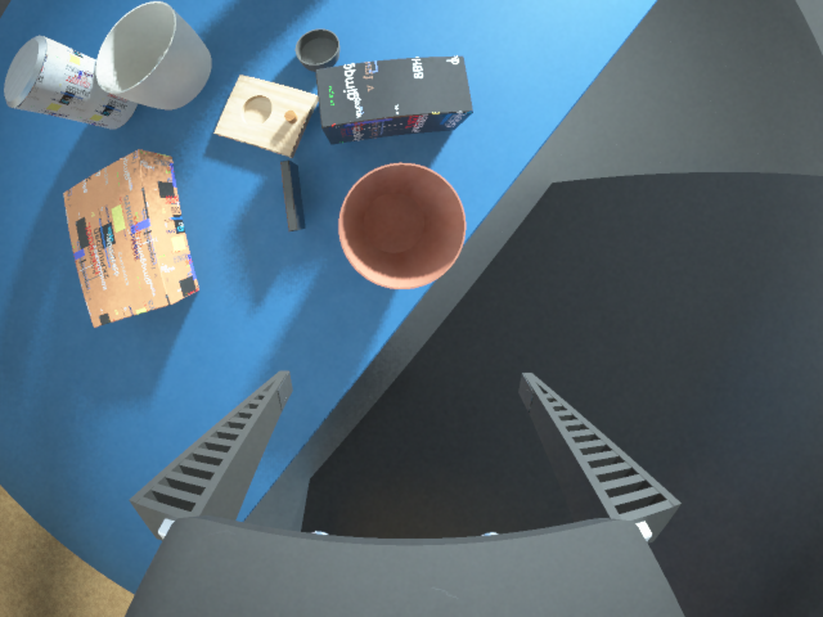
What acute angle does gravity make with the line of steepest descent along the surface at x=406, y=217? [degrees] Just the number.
90
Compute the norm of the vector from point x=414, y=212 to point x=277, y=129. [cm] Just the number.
13
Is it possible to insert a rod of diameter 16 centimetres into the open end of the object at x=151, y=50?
no
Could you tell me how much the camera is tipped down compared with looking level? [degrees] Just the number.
73
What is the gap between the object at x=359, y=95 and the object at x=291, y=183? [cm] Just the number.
3
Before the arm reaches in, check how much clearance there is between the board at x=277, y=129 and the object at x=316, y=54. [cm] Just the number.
2
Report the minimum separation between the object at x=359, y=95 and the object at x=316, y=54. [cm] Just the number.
2
